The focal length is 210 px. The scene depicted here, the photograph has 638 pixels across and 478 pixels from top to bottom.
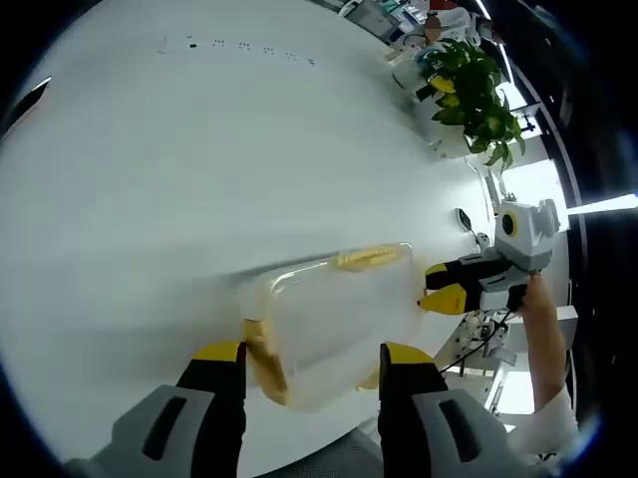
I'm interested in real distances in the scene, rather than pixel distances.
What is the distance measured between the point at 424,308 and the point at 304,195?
0.17 metres

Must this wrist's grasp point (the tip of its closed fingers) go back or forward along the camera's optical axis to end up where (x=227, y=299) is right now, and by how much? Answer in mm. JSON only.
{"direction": "forward", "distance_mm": 40}

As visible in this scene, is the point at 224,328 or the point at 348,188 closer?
the point at 224,328

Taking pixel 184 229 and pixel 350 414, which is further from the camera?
pixel 350 414

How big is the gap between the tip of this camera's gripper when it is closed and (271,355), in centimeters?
3.1

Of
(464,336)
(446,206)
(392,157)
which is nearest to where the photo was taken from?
(392,157)

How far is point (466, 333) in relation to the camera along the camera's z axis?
7.790ft

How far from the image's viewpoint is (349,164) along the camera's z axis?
0.886 feet

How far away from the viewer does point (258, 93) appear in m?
0.21

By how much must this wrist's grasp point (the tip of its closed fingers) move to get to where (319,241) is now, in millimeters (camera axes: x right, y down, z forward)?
(7, -56, 100)

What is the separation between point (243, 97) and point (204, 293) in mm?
220

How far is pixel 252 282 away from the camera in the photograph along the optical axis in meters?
0.18

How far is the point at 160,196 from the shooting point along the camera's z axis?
141 millimetres

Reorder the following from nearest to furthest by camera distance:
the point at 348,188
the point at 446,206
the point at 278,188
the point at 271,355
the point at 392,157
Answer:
the point at 271,355 → the point at 278,188 → the point at 348,188 → the point at 392,157 → the point at 446,206

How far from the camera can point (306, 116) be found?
242 mm

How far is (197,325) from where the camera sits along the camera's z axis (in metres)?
0.15

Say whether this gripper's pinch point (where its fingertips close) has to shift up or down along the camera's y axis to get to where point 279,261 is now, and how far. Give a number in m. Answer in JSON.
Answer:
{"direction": "up", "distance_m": 0.036}

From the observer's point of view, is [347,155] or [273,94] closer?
[273,94]

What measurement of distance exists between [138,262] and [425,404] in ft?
0.66

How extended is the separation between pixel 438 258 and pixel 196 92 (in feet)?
1.61

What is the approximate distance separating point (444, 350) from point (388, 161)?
2.57 meters

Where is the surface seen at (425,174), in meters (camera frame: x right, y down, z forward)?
(0.247, -0.162, 0.410)

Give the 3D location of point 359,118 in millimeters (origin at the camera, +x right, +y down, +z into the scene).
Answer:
(75, -219, 306)

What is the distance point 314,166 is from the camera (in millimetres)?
235

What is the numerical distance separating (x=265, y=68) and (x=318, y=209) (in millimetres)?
229

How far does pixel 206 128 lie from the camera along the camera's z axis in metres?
0.17

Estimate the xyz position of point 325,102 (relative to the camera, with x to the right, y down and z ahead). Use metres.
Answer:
(0.015, -0.221, 0.268)
